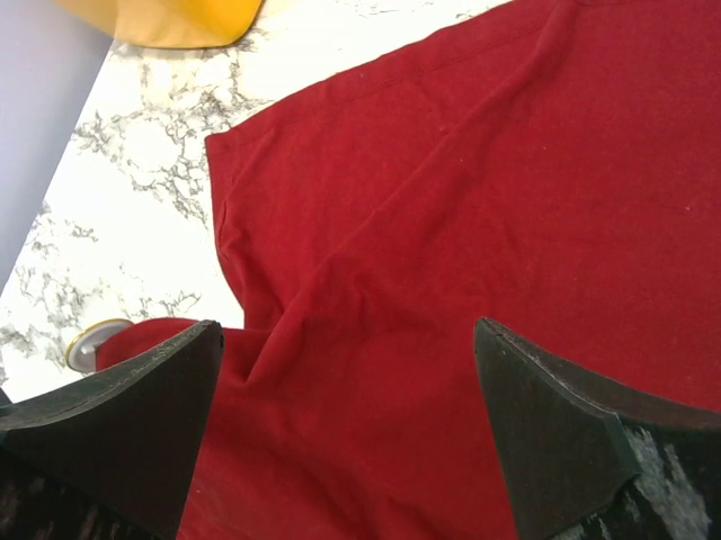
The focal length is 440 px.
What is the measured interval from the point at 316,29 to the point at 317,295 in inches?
10.88

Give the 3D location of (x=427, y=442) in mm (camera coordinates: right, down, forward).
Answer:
(39, 105, 272)

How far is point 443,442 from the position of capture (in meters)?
0.27

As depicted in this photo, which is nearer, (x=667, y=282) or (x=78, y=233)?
(x=667, y=282)

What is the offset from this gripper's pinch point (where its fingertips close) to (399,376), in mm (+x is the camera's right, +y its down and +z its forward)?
(30, 49, 142)

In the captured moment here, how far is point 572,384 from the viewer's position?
0.291 feet

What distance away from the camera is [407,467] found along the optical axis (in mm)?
274

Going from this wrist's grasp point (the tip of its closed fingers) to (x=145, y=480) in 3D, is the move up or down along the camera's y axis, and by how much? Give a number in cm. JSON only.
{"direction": "down", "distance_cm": 2.7}

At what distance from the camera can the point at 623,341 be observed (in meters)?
0.23

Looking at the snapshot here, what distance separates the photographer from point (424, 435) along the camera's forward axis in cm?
27.4

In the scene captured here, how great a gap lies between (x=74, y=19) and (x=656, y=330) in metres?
0.79

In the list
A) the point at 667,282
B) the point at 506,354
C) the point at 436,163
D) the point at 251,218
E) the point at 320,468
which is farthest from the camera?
the point at 251,218

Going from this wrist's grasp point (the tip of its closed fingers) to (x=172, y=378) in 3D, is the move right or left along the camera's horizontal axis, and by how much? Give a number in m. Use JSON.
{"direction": "left", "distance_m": 0.042}

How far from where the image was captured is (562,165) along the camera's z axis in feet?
0.90

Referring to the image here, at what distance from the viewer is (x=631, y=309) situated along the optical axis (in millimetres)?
235

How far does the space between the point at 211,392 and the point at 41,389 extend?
0.50 metres

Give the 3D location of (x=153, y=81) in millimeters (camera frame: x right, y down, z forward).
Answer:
(-264, -240, 551)

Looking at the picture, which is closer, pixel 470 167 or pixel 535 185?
pixel 535 185

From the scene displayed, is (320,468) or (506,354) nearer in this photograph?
(506,354)

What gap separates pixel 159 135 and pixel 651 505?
0.56 meters

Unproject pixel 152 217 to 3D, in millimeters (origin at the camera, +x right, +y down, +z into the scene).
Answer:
(-230, -60, 479)

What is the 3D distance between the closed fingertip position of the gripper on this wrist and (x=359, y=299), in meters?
0.16

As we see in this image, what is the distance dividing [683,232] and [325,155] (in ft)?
0.84

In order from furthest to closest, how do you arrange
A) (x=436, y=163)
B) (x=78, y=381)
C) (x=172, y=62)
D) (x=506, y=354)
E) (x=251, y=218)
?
(x=172, y=62) > (x=251, y=218) > (x=436, y=163) > (x=506, y=354) > (x=78, y=381)

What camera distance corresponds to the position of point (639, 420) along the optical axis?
6.4 cm

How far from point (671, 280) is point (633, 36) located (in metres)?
0.16

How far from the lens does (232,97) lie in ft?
1.51
